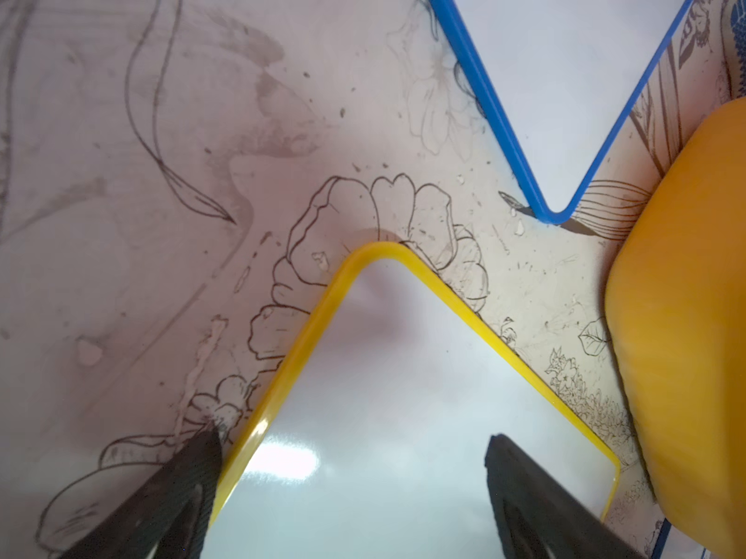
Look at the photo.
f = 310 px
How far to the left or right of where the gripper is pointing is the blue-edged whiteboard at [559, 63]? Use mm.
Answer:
95 millimeters right, roughly.
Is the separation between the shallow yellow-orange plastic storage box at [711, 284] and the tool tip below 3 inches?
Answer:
no
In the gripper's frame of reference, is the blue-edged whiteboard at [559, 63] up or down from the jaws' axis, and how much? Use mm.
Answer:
Move 104 millimeters up.
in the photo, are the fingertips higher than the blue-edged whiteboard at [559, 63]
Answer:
No.
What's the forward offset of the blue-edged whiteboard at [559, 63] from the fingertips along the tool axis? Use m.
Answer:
Close to 0.107 meters.
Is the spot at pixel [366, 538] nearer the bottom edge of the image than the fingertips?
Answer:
Yes.
